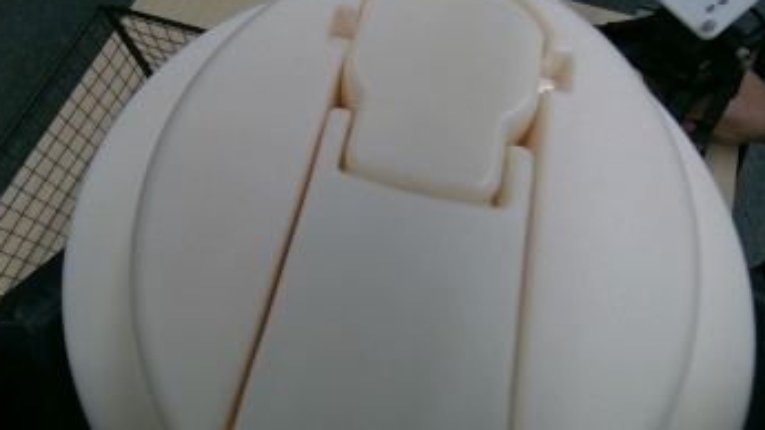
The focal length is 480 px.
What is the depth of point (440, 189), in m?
0.064
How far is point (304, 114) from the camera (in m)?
0.070
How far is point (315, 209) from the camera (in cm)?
6.3
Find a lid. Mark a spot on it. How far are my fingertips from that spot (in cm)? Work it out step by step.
Where the fingertips would meet: pixel (373, 231), depth ≈ 11.4 cm
Lid: pixel (417, 222), depth ≈ 6.2 cm
Ahead = object depth - fingertip depth = 6.2 - 11.4 = -5.2 cm
Right of the fingertips ≈ 0.1 cm
Down from the fingertips ≈ -0.5 cm
Total distance = √(ahead² + right² + down²) = √((-5.2)² + 0.1² + (-0.5)²) = 5.2 cm
